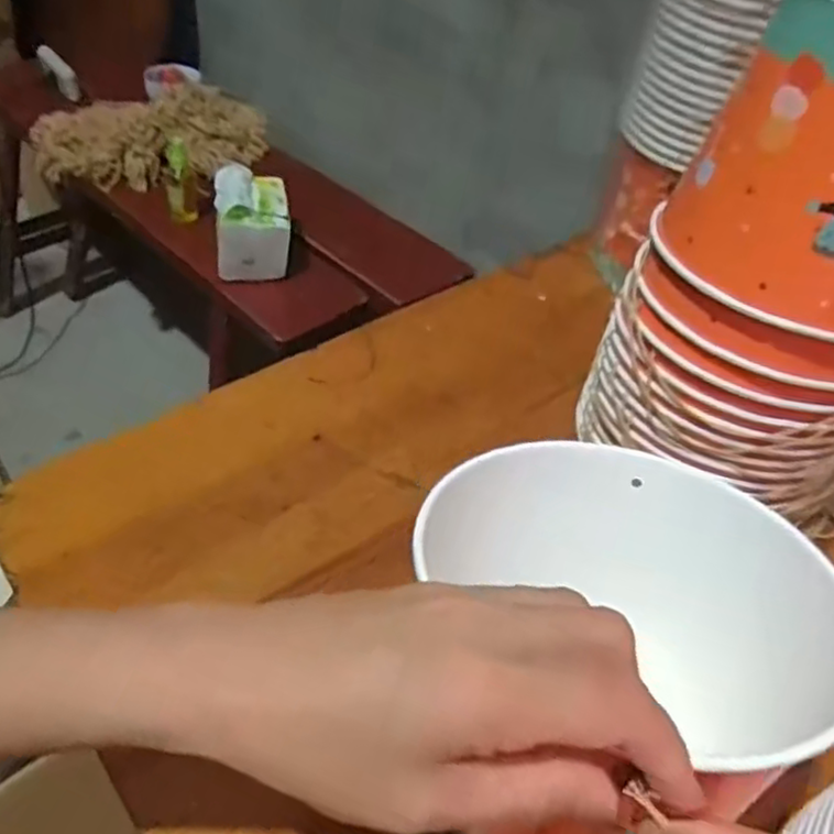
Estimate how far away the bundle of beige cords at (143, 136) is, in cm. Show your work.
Edge pixels: (34, 164), (265, 118)
True size ~ 39.0 cm
Apparent size = sqrt((265 - 34)**2 + (164 - 118)**2) = 236 px
Focal length ~ 730 px
Depth = focal length * true size / apparent size = 730 * 39.0 / 236 = 120.6 cm
